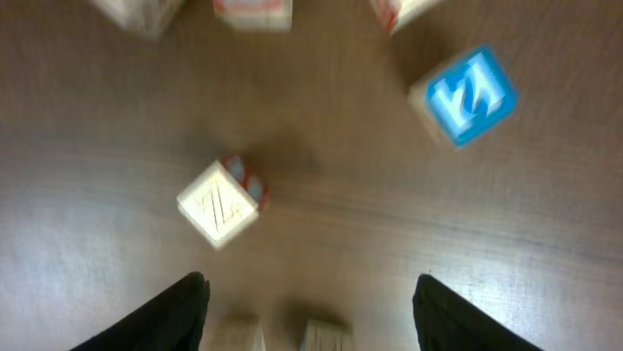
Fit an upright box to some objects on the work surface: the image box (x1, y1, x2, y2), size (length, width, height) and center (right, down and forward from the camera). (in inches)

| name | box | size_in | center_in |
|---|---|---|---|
| wooden toy block | [408, 46, 519, 148] | [1.4, 1.3, 1.3] | [2.7, -1.4, 5.8] |
| wooden toy block | [177, 157, 269, 250] | [1.3, 1.3, 1.2] | [-1.7, 0.5, 6.6] |

